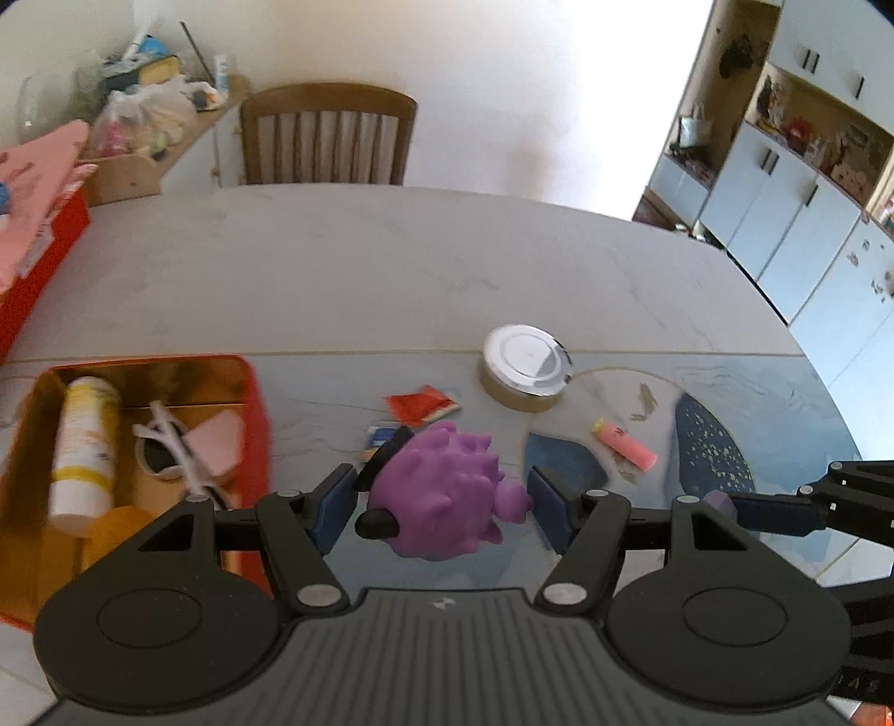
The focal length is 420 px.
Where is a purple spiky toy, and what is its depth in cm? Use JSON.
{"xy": [441, 497], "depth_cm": 12.0}
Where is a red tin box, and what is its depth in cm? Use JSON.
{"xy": [253, 391], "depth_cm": 23.8}
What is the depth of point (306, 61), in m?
0.82
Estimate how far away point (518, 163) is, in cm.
116.9
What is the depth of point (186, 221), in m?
0.43
